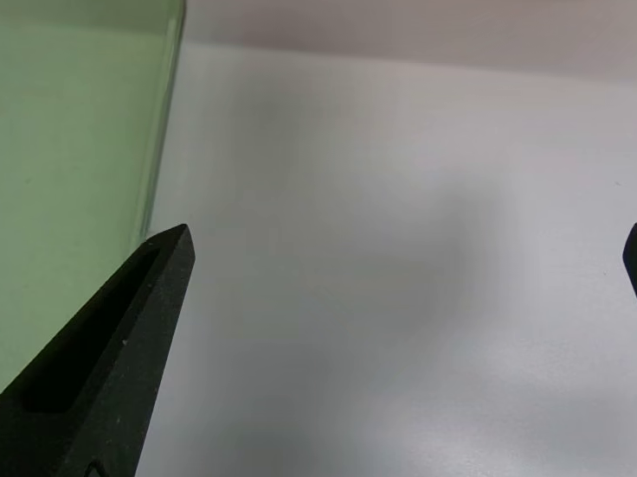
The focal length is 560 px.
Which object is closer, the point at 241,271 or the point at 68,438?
the point at 68,438

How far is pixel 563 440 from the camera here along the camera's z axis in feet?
0.678

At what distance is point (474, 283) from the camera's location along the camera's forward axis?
0.222m

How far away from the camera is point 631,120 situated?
22.8 centimetres

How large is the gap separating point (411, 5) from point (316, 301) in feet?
0.443

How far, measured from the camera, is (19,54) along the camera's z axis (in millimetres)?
257

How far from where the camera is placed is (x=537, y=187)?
0.743 ft

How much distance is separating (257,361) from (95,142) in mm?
116

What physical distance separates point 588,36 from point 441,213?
0.331 ft

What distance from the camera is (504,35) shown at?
240 mm

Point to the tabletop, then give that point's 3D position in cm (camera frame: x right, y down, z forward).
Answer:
(407, 340), at (3.6, 4.1, 22.0)

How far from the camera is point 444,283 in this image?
0.223 m

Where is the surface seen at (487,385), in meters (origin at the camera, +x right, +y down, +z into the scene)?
(0.067, 0.058, 0.214)

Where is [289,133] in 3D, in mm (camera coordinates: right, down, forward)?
(-12, -44, 241)

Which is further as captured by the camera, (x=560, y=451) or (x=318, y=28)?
(x=318, y=28)

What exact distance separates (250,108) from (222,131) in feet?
0.051

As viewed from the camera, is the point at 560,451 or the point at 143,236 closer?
the point at 560,451

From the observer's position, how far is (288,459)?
21.6 cm
